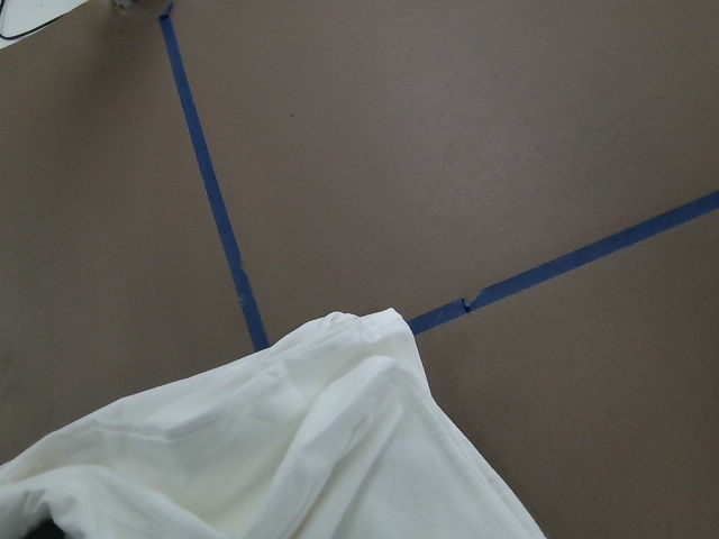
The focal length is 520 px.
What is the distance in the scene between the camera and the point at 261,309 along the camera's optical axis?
0.336 meters

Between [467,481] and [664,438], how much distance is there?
10.3 centimetres

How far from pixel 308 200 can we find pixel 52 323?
200 mm

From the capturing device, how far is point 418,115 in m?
0.367

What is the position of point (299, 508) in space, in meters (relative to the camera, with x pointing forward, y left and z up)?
(0.270, 0.032, -0.125)

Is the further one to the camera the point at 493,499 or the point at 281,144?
the point at 281,144

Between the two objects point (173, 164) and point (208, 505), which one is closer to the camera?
point (208, 505)

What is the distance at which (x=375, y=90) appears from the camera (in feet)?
1.255

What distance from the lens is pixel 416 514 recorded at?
26.8cm

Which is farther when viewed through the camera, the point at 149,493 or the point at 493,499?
the point at 149,493

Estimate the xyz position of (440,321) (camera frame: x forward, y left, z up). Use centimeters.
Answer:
(31.0, -4.8, -3.2)

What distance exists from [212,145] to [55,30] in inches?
9.03

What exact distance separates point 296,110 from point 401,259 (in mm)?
148

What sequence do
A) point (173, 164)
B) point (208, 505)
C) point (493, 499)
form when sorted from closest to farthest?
point (493, 499)
point (208, 505)
point (173, 164)

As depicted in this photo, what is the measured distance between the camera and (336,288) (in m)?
0.331

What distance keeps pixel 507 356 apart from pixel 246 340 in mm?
159

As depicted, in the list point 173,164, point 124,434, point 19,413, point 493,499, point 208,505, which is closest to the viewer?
point 493,499

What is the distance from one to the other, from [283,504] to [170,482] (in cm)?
7.6

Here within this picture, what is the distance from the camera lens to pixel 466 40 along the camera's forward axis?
0.382 metres

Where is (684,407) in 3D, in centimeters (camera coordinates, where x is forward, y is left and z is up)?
(26.9, -16.8, -7.2)

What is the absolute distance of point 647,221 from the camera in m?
0.307

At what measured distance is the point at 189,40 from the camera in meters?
0.440

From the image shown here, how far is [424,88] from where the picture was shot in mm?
375
